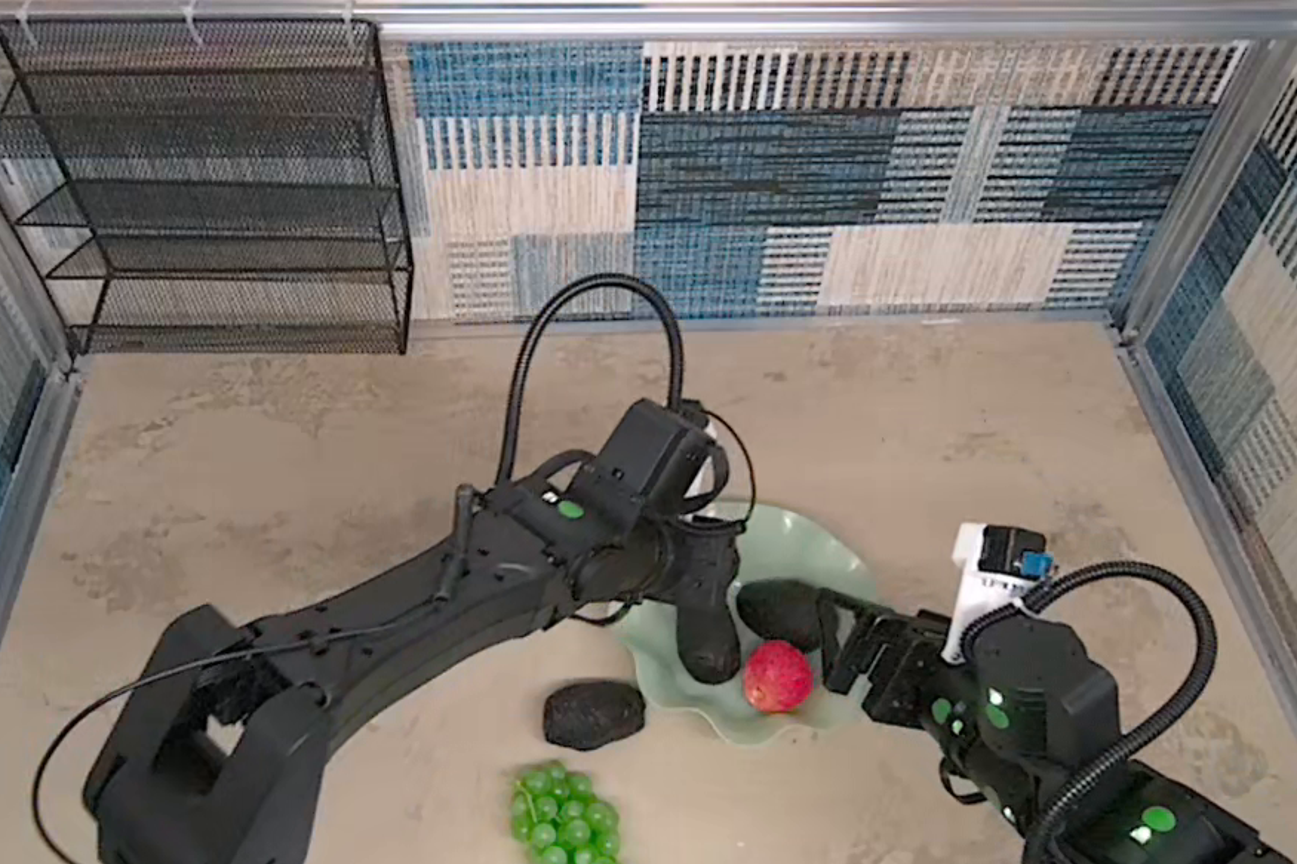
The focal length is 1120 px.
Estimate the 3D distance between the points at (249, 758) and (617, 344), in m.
0.82
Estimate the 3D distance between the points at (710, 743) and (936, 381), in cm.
52.4
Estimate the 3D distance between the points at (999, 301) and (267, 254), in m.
0.81
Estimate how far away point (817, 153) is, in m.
1.12
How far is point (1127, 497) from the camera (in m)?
1.09
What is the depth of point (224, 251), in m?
1.19
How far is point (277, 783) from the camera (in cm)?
47.8
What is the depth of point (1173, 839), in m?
0.58
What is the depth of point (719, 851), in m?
0.87
